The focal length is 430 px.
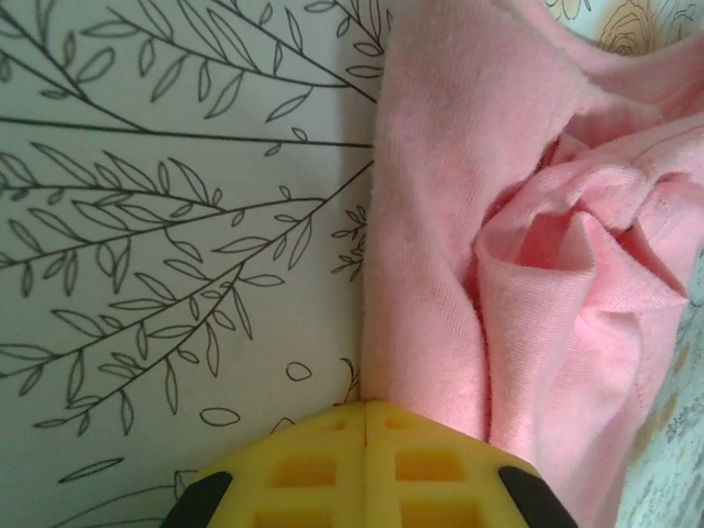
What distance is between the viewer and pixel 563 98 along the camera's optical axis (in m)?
0.073

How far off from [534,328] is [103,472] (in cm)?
7.3

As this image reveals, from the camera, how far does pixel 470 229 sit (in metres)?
0.077

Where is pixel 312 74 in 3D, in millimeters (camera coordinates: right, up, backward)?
(-7, 30, -67)

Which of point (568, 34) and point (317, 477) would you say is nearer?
point (317, 477)

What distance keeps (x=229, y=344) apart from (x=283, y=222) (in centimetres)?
2.2

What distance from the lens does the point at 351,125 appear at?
0.240 feet

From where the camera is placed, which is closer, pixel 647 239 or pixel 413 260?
pixel 413 260

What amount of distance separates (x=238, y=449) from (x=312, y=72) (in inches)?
2.56

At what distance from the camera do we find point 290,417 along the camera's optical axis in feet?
0.267

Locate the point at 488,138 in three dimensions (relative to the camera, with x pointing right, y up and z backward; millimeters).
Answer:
(22, 21, -70)

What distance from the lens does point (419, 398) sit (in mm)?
85

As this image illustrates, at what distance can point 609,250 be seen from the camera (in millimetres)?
89

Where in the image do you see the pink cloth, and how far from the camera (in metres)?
[440, 220], 0.074 metres

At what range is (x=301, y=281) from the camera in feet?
0.246

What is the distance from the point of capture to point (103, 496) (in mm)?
63

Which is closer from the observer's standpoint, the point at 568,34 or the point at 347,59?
the point at 347,59
